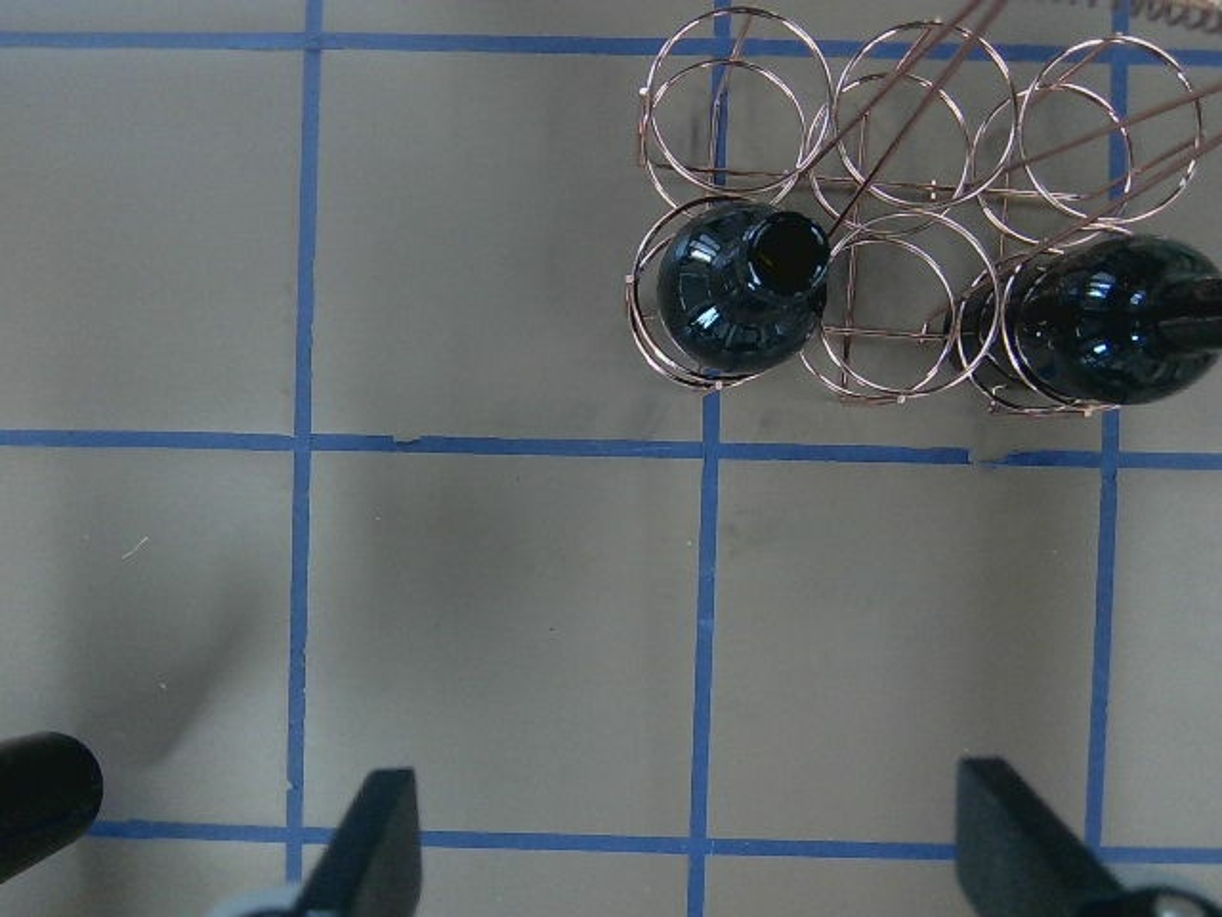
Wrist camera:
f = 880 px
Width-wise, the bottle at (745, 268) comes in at 6.8cm.
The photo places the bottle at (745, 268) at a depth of 27.5cm.
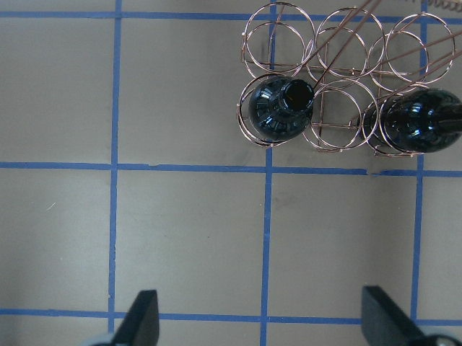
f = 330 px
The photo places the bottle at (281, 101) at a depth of 27.4cm.
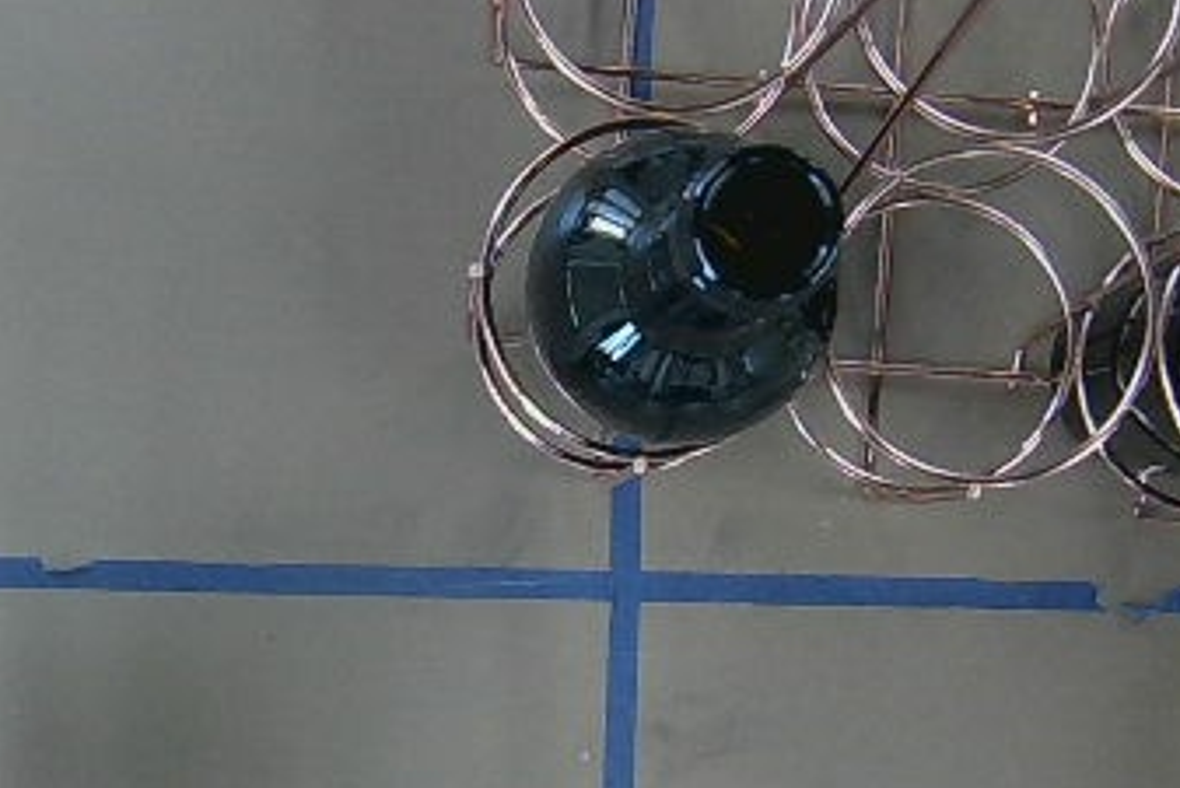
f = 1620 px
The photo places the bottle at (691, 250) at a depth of 27.3cm.
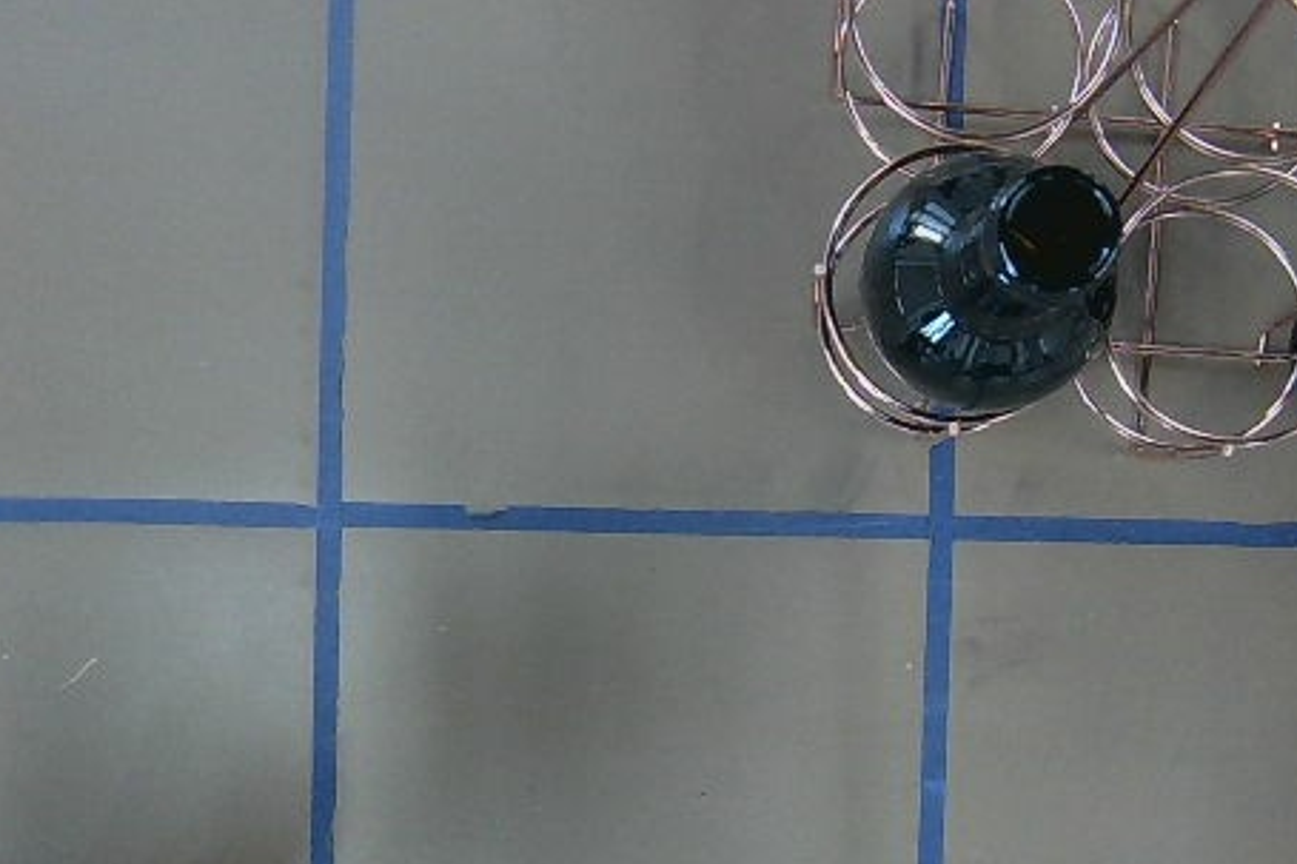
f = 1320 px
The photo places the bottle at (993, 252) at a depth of 27.2cm.
